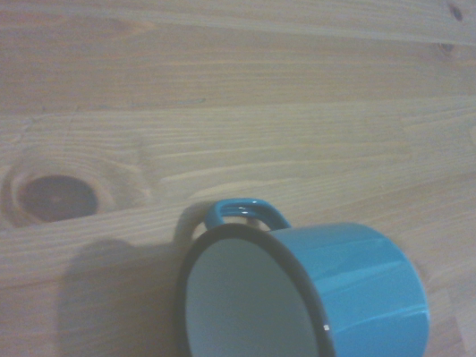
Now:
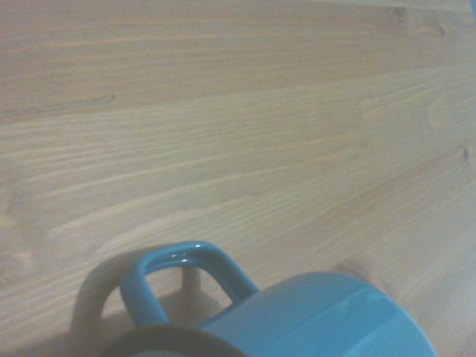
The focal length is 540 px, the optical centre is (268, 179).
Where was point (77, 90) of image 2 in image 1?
[182, 94]
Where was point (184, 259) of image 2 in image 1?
[248, 212]
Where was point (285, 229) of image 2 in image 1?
[328, 206]
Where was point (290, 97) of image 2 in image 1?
[338, 110]
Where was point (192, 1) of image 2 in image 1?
[264, 38]
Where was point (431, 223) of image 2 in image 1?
[469, 224]
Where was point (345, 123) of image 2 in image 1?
[387, 133]
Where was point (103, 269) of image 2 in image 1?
[192, 209]
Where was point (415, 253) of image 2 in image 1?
[450, 246]
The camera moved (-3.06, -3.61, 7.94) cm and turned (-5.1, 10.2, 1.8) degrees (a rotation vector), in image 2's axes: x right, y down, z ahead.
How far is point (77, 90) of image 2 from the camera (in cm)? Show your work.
Match in image 1: (182, 94)
Lens distortion: small
With the camera's turn undone = (182, 94) rotated by (5.1, -10.2, -1.8) degrees = (73, 43)
Parallax in y = 43 - 90 = -47 px
Pixels from centre = 43 - 179 = -136 px
Depth = (focal length * move down - pixels from centre * move ahead) / parallax = (540 * (-3.61) - (-136) * 7.94) / (-47) = (-1949.4 - (-1079.84)) / (-47) = -869.56 / (-47) = 18.5 cm
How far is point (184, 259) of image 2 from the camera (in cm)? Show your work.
Match in image 1: (248, 212)
Lens distortion: small
With the camera's turn undone = (248, 212) rotated by (5.1, -10.2, -1.8) degrees = (150, 166)
Parallax in y = 166 - 259 = -93 px
Pixels from centre = 166 - 179 = -13 px
Depth = (focal length * move down - pixels from centre * move ahead) / parallax = (540 * (-3.61) - (-13) * 7.94) / (-93) = (-1949.4 - (-103.22)) / (-93) = -1846.18 / (-93) = 19.9 cm
